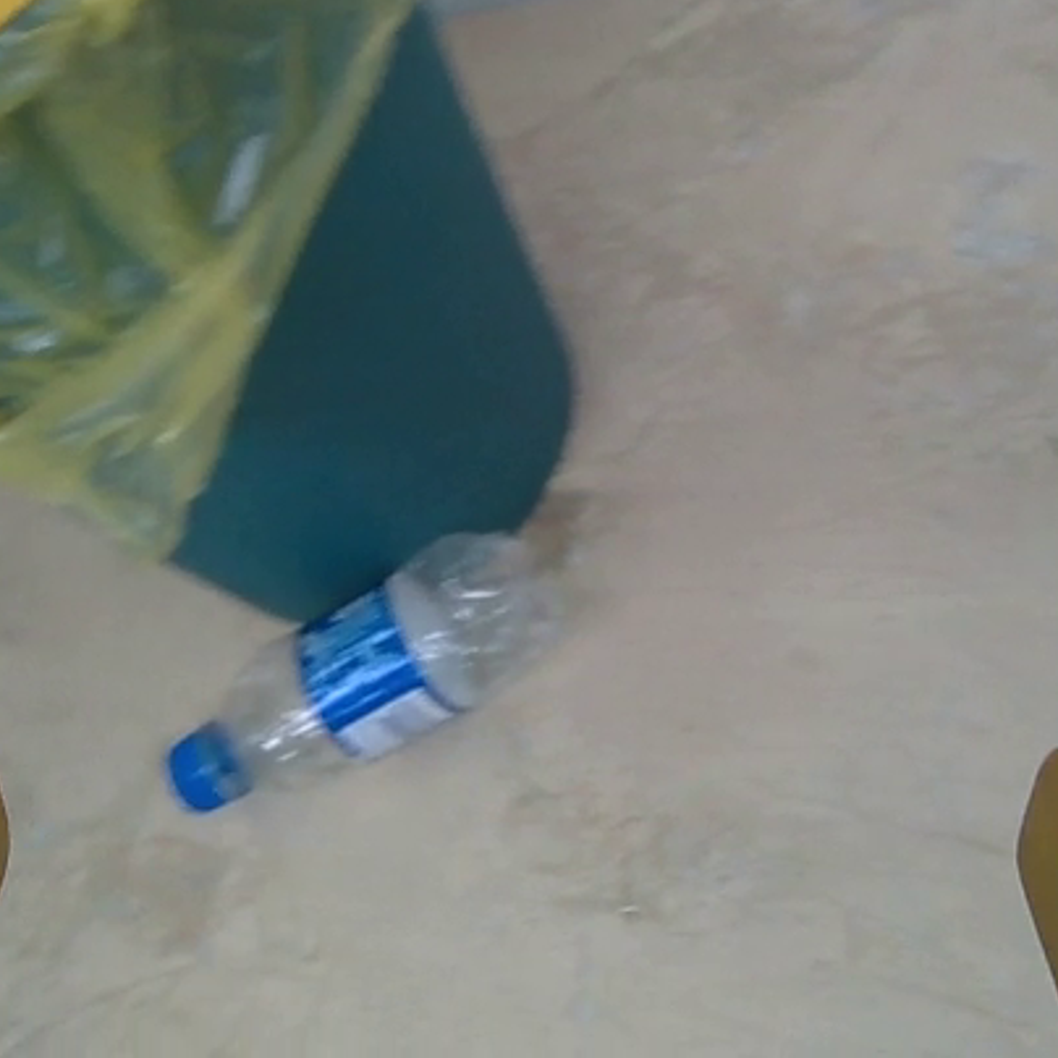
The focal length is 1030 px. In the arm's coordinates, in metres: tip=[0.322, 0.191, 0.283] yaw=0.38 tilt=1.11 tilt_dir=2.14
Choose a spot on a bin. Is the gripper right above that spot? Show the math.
Bin: pixel (297, 378)
Going straight down, the gripper lands at: (845, 1030)
Error right in the image ≈ -0.108 m
Error up in the image ≈ 0.154 m
Image right, in the arm's axes = (cos(yaw), sin(yaw)) = (cos(0.38), sin(0.38)) = (0.929, 0.371)
Image up, in the arm's axes = (-sin(yaw), cos(yaw)) = (-0.371, 0.929)
Move = error right × image right + error up × image up = -0.108 × (0.929, 0.371) + 0.154 × (-0.371, 0.929) = (-0.157, 0.103) m
Target = tip + move = (0.322, 0.191) + (-0.157, 0.103) = (0.165, 0.294) m
Length of the move = √((-0.157)² + 0.103²) = 0.188 m
Lined up (within 0.02 m)? 0.188 ≥ 0.02, so no
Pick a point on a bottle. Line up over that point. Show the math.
Bottle: pixel (415, 653)
Going straight down, the gripper lands at: (845, 1030)
Error right in the image ≈ -0.117 m
Error up in the image ≈ 0.111 m
Image right, in the arm's axes = (cos(yaw), sin(yaw)) = (cos(0.38), sin(0.38)) = (0.929, 0.371)
Image up, in the arm's axes = (-sin(yaw), cos(yaw)) = (-0.371, 0.929)
Move = error right × image right + error up × image up = -0.117 × (0.929, 0.371) + 0.111 × (-0.371, 0.929) = (-0.150, 0.060) m
Target = tip + move = (0.322, 0.191) + (-0.150, 0.060) = (0.172, 0.251) m
Length of the move = √((-0.150)² + 0.060²) = 0.162 m
Lined up before the move (within 0.02 m)? 0.162 ≥ 0.02, so no
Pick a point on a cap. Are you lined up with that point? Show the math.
Cap: pixel (205, 771)
Going straight down, the gripper lands at: (845, 1030)
Error right in the image ≈ -0.211 m
Error up in the image ≈ 0.085 m
Image right, in the arm's axes = (cos(yaw), sin(yaw)) = (cos(0.38), sin(0.38)) = (0.929, 0.371)
Image up, in the arm's axes = (-sin(yaw), cos(yaw)) = (-0.371, 0.929)
Move = error right × image right + error up × image up = -0.211 × (0.929, 0.371) + 0.085 × (-0.371, 0.929) = (-0.228, 0.001) m
Target = tip + move = (0.322, 0.191) + (-0.228, 0.001) = (0.094, 0.192) m
Length of the move = √((-0.228)² + 0.001²) = 0.228 m
Lined up (within 0.02 m)? 0.228 ≥ 0.02, so no
